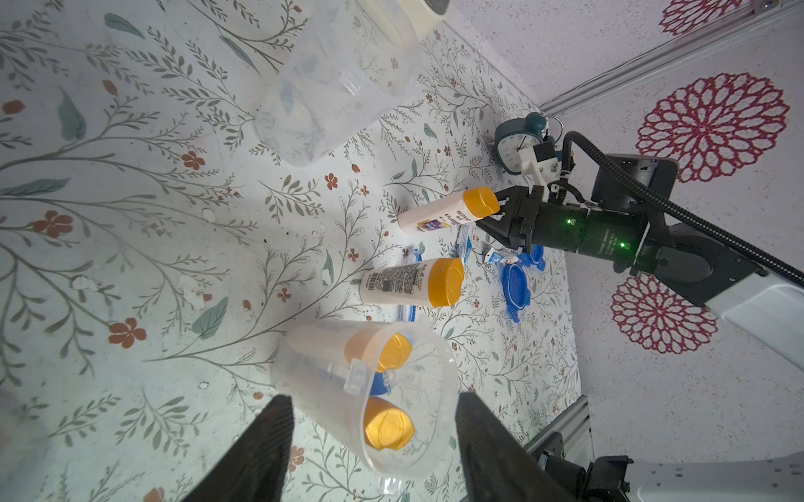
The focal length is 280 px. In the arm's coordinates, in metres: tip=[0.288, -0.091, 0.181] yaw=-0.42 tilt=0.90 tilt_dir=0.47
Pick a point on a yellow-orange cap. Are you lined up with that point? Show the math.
Yellow-orange cap: pixel (445, 283)
Going straight down, the gripper lands at: (382, 407)
Error right in the image ≈ 0.113 m
Error up in the image ≈ 0.048 m
Image right, in the arm's axes = (cos(yaw), sin(yaw)) = (cos(-0.42), sin(-0.42)) = (0.913, -0.408)
Image up, in the arm's axes = (-sin(yaw), cos(yaw)) = (0.408, 0.913)
Move = error right × image right + error up × image up = 0.113 × (0.913, -0.408) + 0.048 × (0.408, 0.913) = (0.123, -0.002) m
Target = tip + move = (0.288, -0.091) + (0.123, -0.002) = (0.411, -0.093) m
Length of the move = √(0.123² + (-0.002)²) = 0.123 m
Lined up (within 0.02 m)? 0.123 ≥ 0.02, so no
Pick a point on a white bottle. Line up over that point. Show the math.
White bottle: pixel (467, 206)
Going straight down, the gripper lands at: (382, 407)
Error right in the image ≈ 0.171 m
Error up in the image ≈ 0.124 m
Image right, in the arm's axes = (cos(yaw), sin(yaw)) = (cos(-0.42), sin(-0.42)) = (0.913, -0.408)
Image up, in the arm's axes = (-sin(yaw), cos(yaw)) = (0.408, 0.913)
Move = error right × image right + error up × image up = 0.171 × (0.913, -0.408) + 0.124 × (0.408, 0.913) = (0.207, 0.043) m
Target = tip + move = (0.288, -0.091) + (0.207, 0.043) = (0.495, -0.048) m
Length of the move = √(0.207² + 0.043²) = 0.211 m
Lined up already (within 0.02 m)? 0.211 ≥ 0.02, so no
